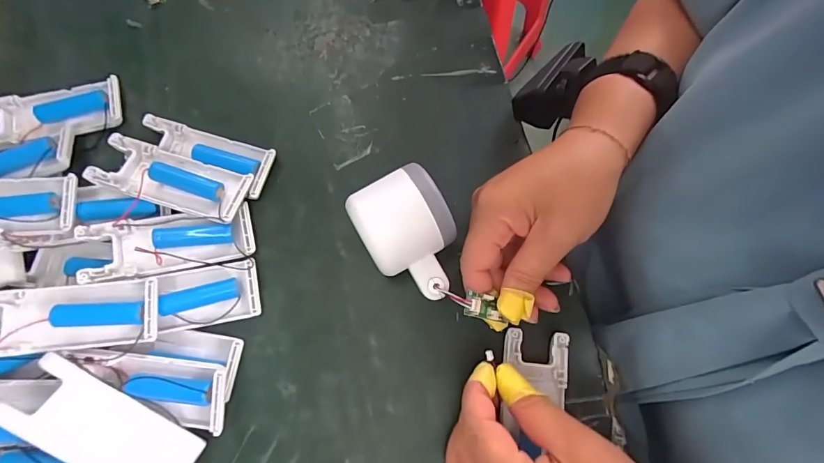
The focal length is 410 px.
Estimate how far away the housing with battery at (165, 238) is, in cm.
28.0
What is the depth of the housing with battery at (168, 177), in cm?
29.1
